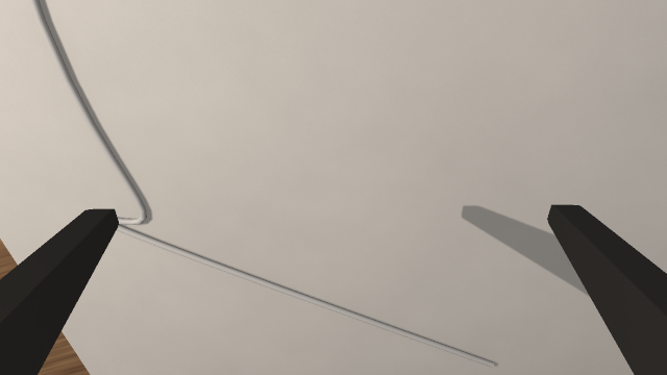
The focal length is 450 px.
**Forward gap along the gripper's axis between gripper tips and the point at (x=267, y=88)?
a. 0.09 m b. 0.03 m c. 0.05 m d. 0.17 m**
a

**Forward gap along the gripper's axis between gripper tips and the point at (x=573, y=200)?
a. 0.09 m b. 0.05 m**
a

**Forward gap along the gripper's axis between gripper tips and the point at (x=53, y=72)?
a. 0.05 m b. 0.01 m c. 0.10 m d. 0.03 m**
c

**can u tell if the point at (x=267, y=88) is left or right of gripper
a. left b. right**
a

